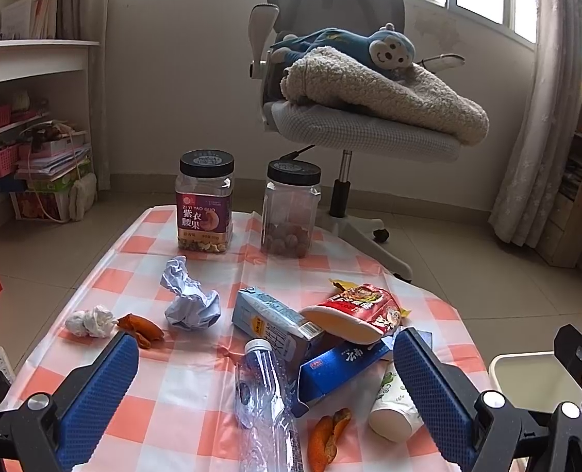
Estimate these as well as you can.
Compare the depth of pixel 131,263 and the checked tablecloth at 149,400; which is closer to the camera? Answer: Between pixel 131,263 and the checked tablecloth at 149,400, the one that comes first in depth is the checked tablecloth at 149,400.
Is it more than 60 cm from the camera to pixel 258,307? Reply YES or NO. Answer: NO
Find the distance between the checked tablecloth at 149,400 and pixel 412,113. Answer: The vector from the checked tablecloth at 149,400 to pixel 412,113 has a length of 70.1 cm.
Pixel 400,347 vs pixel 412,113, which is nearer the lens? Answer: The nearer to the camera, of pixel 400,347 and pixel 412,113, is pixel 400,347.
Tell me the distance from the camera to pixel 215,104. Answer: The camera is separated from pixel 215,104 by 125.8 cm.
In this image, is pixel 108,340 over 72 cm away from the camera? Reply YES or NO. Answer: NO
How far is pixel 170,18 from where the picture was taken? Answer: From where the picture was taken, pixel 170,18 is about 105.2 cm away.
